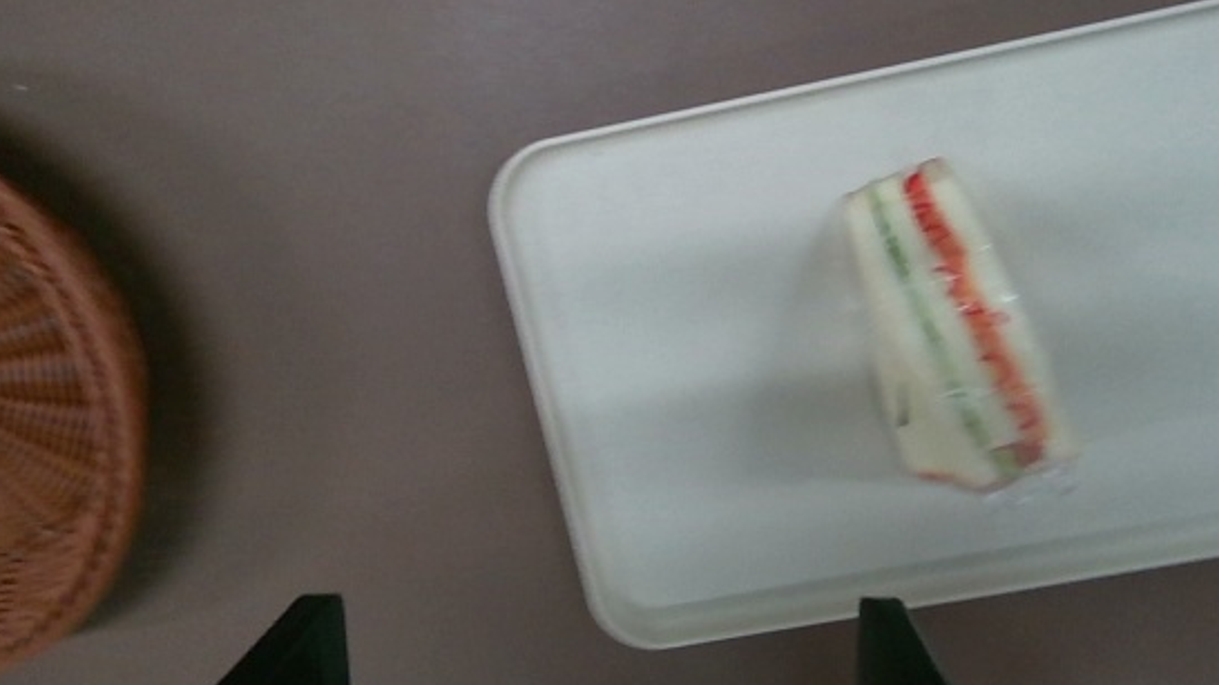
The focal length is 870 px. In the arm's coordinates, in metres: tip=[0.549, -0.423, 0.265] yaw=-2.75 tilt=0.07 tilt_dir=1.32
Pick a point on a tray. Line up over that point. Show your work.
Tray: pixel (693, 340)
Where the gripper would land: (668, 316)
Error right in the picture ≈ 0.012 m
Error up in the picture ≈ -0.013 m
Picture right, in the arm's axes = (cos(yaw), sin(yaw)) = (cos(-2.75), sin(-2.75)) = (-0.924, -0.382)
Picture up, in the arm's axes = (-sin(yaw), cos(yaw)) = (0.382, -0.924)
Move = error right × picture right + error up × picture up = 0.012 × (-0.924, -0.382) + (-0.013) × (0.382, -0.924) = (-0.016, 0.007) m
Target = tip + move = (0.549, -0.423) + (-0.016, 0.007) = (0.533, -0.416) m
Length of the move = √((-0.016)² + 0.007²) = 0.017 m
Lined up already (within 0.02 m)? 0.017 < 0.02, so yes
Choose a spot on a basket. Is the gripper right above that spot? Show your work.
Basket: pixel (21, 404)
Where the gripper would land: (668, 316)
Error right in the picture ≈ -0.318 m
Error up in the picture ≈ -0.039 m
Picture right, in the arm's axes = (cos(yaw), sin(yaw)) = (cos(-2.75), sin(-2.75)) = (-0.924, -0.382)
Picture up, in the arm's axes = (-sin(yaw), cos(yaw)) = (0.382, -0.924)
Move = error right × picture right + error up × picture up = -0.318 × (-0.924, -0.382) + (-0.039) × (0.382, -0.924) = (0.279, 0.158) m
Target = tip + move = (0.549, -0.423) + (0.279, 0.158) = (0.828, -0.265) m
Length of the move = √(0.279² + 0.158²) = 0.321 m
Lined up (within 0.02 m)? 0.321 ≥ 0.02, so no
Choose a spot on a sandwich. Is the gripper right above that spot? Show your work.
Sandwich: pixel (956, 331)
Where the gripper would land: (668, 316)
Error right in the picture ≈ 0.118 m
Error up in the picture ≈ 0.006 m
Picture right, in the arm's axes = (cos(yaw), sin(yaw)) = (cos(-2.75), sin(-2.75)) = (-0.924, -0.382)
Picture up, in the arm's axes = (-sin(yaw), cos(yaw)) = (0.382, -0.924)
Move = error right × picture right + error up × picture up = 0.118 × (-0.924, -0.382) + 0.006 × (0.382, -0.924) = (-0.107, -0.051) m
Target = tip + move = (0.549, -0.423) + (-0.107, -0.051) = (0.442, -0.474) m
Length of the move = √((-0.107)² + (-0.051)²) = 0.119 m
Lined up (within 0.02 m)? 0.119 ≥ 0.02, so no
